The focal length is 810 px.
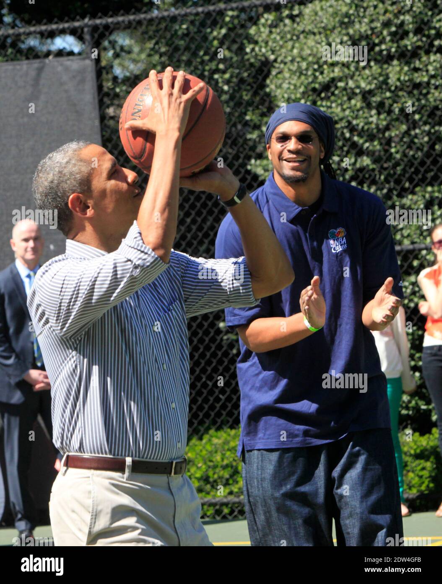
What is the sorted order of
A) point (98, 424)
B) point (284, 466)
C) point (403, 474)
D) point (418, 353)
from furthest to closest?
1. point (418, 353)
2. point (403, 474)
3. point (284, 466)
4. point (98, 424)

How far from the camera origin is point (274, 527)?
320cm

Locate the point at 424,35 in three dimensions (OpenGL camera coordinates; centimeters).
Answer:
(218, 274, -863)

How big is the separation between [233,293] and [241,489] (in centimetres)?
491

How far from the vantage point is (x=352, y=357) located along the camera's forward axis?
3.17 meters

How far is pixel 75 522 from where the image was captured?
225cm

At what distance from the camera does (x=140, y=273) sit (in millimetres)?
2176

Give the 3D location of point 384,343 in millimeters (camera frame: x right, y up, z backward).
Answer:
(1300, -405, -6402)

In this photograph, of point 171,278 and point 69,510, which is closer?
point 69,510

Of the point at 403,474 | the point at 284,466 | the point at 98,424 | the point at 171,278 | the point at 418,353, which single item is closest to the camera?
the point at 98,424

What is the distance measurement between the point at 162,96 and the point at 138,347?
2.40 feet

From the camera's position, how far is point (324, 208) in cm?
332

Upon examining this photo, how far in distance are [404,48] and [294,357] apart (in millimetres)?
6348

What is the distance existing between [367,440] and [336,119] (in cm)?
601

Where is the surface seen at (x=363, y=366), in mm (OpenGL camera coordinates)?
(567, -297, -3205)

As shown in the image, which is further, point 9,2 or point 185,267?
point 9,2

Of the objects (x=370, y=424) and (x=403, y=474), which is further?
(x=403, y=474)

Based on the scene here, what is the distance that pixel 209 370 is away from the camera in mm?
8023

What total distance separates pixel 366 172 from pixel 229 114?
5.58 feet

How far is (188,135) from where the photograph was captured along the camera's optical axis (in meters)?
2.75

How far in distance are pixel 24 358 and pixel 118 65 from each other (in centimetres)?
468

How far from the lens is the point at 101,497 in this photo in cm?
221

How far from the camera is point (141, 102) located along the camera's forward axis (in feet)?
8.74
